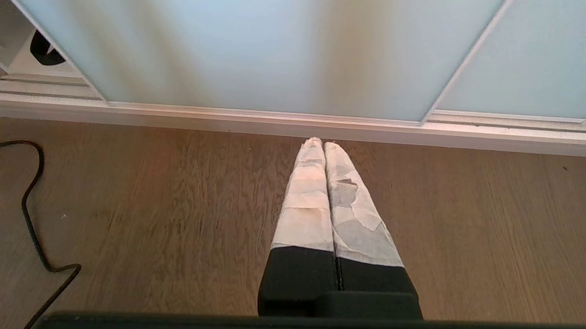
The range from the camera to the point at column 134, row 233 is 70.3 cm.
Looking through the camera, the point at column 488, row 270 is about 68.5 cm away.
In terms of distance to the camera, between the point at column 387, row 76 and the point at column 177, row 97 the larger belongs to the point at column 177, row 97.
The estimated depth of the point at column 94, row 67 from the camera is 65.9 cm.
